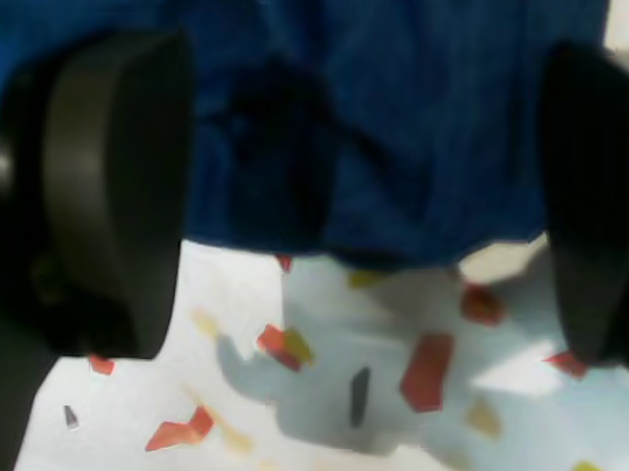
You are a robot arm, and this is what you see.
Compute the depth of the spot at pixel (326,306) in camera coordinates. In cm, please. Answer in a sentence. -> Measured from the camera, the spot at pixel (326,306) is 16.1 cm away.
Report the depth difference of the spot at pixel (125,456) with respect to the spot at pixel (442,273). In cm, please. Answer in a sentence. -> With the spot at pixel (442,273) set to zero depth, the spot at pixel (125,456) sits at 5.6 cm.
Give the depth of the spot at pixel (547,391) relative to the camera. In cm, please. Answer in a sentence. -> The range from the camera to the spot at pixel (547,391) is 14.4 cm.
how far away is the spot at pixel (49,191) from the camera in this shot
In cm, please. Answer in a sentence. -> Relative to the camera, the spot at pixel (49,191) sits at a depth of 8.1 cm.
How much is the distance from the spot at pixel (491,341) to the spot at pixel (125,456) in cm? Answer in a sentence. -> Measured in 3D, the distance from the spot at pixel (491,341) to the spot at pixel (125,456) is 10.5 cm.
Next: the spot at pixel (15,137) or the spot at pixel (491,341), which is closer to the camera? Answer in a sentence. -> The nearer to the camera, of the spot at pixel (15,137) and the spot at pixel (491,341), is the spot at pixel (15,137).
